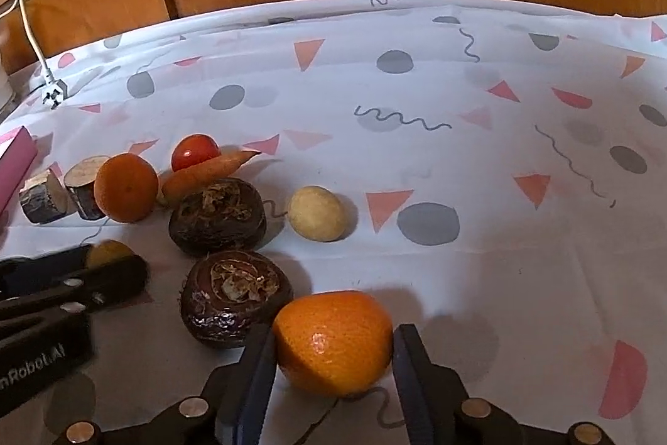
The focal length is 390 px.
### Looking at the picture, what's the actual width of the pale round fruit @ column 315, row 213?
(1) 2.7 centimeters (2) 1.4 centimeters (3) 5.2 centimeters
1

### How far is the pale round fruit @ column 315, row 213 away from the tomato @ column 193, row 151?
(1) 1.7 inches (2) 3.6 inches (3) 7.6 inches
2

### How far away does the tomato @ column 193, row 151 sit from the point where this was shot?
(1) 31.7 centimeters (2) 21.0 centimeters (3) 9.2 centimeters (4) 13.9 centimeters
2

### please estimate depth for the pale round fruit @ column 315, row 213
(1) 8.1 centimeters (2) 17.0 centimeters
2

